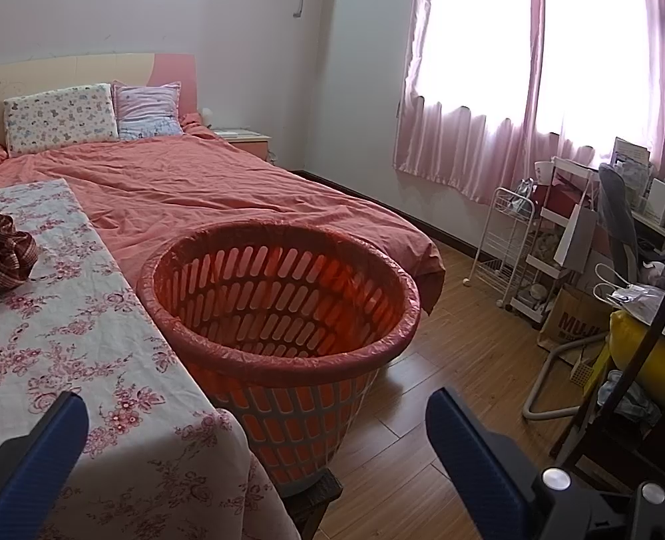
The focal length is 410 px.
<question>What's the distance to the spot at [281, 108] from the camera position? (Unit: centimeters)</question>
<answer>318.9 cm</answer>
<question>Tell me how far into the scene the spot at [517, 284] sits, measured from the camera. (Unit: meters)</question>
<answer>2.029 m</answer>
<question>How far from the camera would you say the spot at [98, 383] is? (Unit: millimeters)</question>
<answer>215 mm</answer>
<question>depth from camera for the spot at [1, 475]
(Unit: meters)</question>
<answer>0.053 m</answer>
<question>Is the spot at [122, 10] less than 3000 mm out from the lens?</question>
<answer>Yes</answer>
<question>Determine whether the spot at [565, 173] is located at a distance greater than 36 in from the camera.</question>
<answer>Yes</answer>
